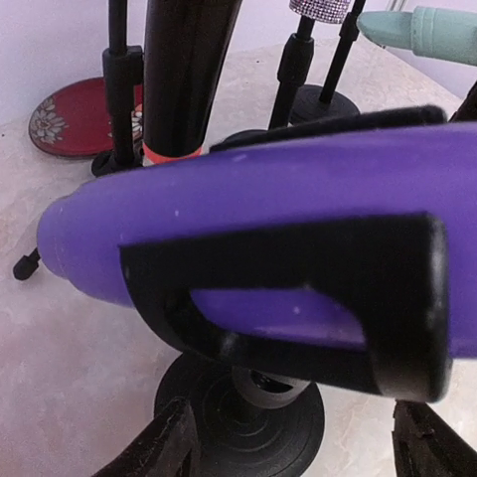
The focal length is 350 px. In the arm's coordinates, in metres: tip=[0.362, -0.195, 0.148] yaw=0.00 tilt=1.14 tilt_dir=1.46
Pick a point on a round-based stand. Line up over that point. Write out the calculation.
Round-based stand: pixel (246, 441)
Going straight down, the gripper lands at: (295, 412)
Error right in the picture: about -0.002 m
Error up in the picture: about 0.003 m
Picture right, in the arm's axes = (cos(yaw), sin(yaw)) = (cos(0.00), sin(0.00)) = (1.000, 0.000)
Picture up, in the arm's axes = (-sin(yaw), cos(yaw)) = (0.000, 1.000)
Move = error right * picture right + error up * picture up = -0.002 * (1.000, 0.000) + 0.003 * (0.000, 1.000) = (-0.002, 0.003) m
Target = tip + move = (0.362, -0.195) + (-0.002, 0.003) = (0.360, -0.192) m
Distance to move = sqrt((-0.002)^2 + 0.003^2) = 0.004 m
Already lined up (within 0.02 m)? 0.004 < 0.02, so yes
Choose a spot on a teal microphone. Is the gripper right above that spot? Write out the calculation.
Teal microphone: pixel (441, 34)
Going straight down, the gripper lands at: (295, 412)
Error right in the picture: about 0.068 m
Error up in the picture: about 0.163 m
Picture right, in the arm's axes = (cos(yaw), sin(yaw)) = (cos(0.00), sin(0.00)) = (1.000, 0.000)
Picture up, in the arm's axes = (-sin(yaw), cos(yaw)) = (0.000, 1.000)
Move = error right * picture right + error up * picture up = 0.068 * (1.000, 0.000) + 0.163 * (0.000, 1.000) = (0.068, 0.163) m
Target = tip + move = (0.362, -0.195) + (0.068, 0.163) = (0.430, -0.032) m
Distance to move = sqrt(0.068^2 + 0.163^2) = 0.177 m
Lined up (within 0.02 m)? 0.177 >= 0.02, so no
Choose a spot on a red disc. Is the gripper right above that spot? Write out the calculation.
Red disc: pixel (70, 126)
Going straight down, the gripper lands at: (295, 412)
Error right in the picture: about -0.222 m
Error up in the picture: about 0.283 m
Picture right, in the arm's axes = (cos(yaw), sin(yaw)) = (cos(0.00), sin(0.00)) = (1.000, 0.000)
Picture up, in the arm's axes = (-sin(yaw), cos(yaw)) = (0.000, 1.000)
Move = error right * picture right + error up * picture up = -0.222 * (1.000, 0.000) + 0.283 * (0.000, 1.000) = (-0.222, 0.283) m
Target = tip + move = (0.362, -0.195) + (-0.222, 0.283) = (0.140, 0.088) m
Distance to move = sqrt((-0.222)^2 + 0.283^2) = 0.360 m
Lined up (within 0.02 m)? 0.360 >= 0.02, so no
